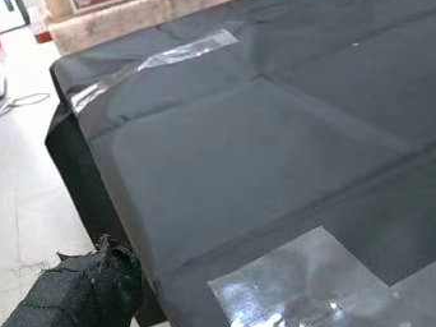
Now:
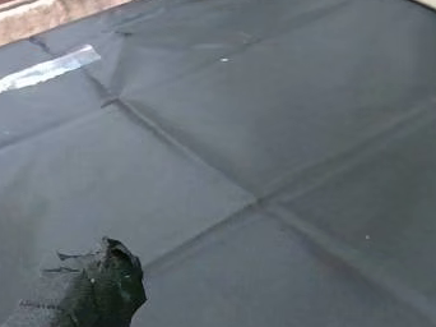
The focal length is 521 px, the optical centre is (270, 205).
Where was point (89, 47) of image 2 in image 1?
[226, 32]
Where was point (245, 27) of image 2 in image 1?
[368, 18]
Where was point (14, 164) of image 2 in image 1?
[185, 121]
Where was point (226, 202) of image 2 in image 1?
[392, 149]
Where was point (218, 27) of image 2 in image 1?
[342, 18]
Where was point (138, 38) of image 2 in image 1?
[265, 26]
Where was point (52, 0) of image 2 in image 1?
out of view
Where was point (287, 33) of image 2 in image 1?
[412, 23]
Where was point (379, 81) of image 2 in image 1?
out of view
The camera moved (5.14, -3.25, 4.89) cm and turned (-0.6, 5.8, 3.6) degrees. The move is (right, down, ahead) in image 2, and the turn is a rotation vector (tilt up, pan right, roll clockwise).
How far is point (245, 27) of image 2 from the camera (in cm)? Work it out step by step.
Same point in image 1: (368, 18)
Lens distortion: small
Without the rotation = (368, 18) rotated by (0.6, -5.8, -3.6) degrees = (303, 10)
Parallax in x = 303 - 245 = 58 px
Pixels from centre = 303 - 270 = 33 px
Depth = (focal length × move right - pixels from centre × move ahead) / parallax = (521 × 5.14 - 33 × 4.89) / 58 = (2677.94 - 161.37) / 58 = 2516.57 / 58 = 43.4 cm
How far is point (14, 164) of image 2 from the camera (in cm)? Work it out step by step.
Same point in image 1: (185, 121)
Lens distortion: small
Without the rotation = (185, 121) rotated by (0.6, -5.8, -3.6) degrees = (124, 121)
Parallax in x = 124 - 14 = 110 px
Pixels from centre = 124 - 270 = -146 px
Depth = (focal length × move right - pixels from centre × move ahead) / parallax = (521 × 5.14 - (-146) × 4.89) / 110 = (2677.94 - (-713.94)) / 110 = 3391.88 / 110 = 30.8 cm
